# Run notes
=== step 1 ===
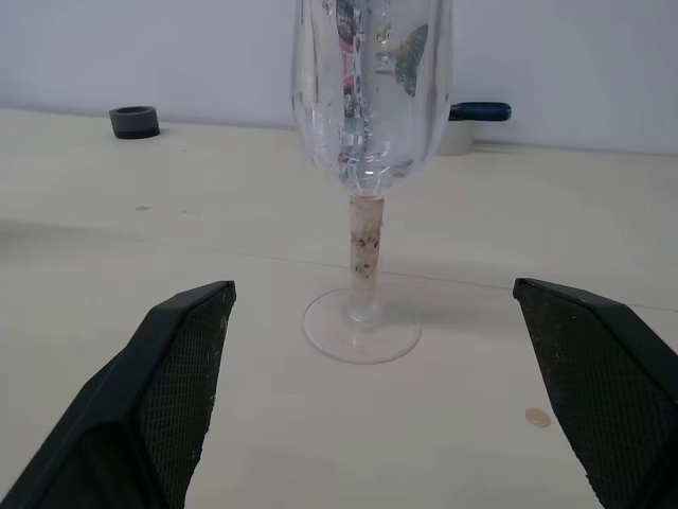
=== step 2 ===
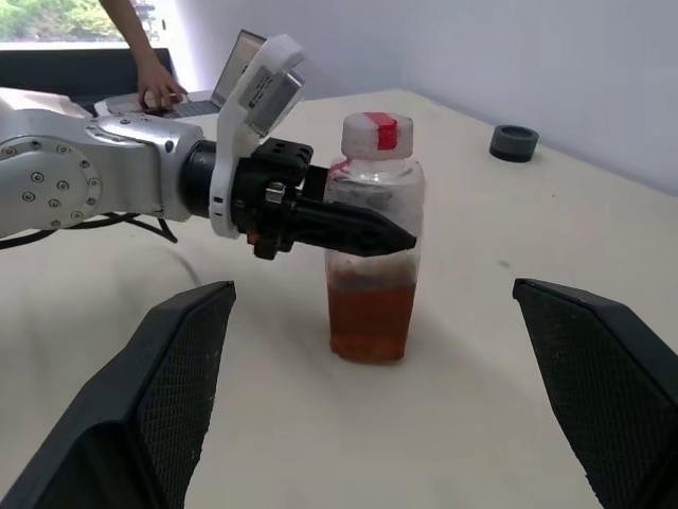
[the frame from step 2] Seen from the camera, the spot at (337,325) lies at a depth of twenty-eight centimetres.
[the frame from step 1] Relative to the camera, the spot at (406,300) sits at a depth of twenty-seven centimetres.
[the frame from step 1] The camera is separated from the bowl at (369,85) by seventeen centimetres.
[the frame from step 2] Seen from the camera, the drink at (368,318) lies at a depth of twenty-seven centimetres.
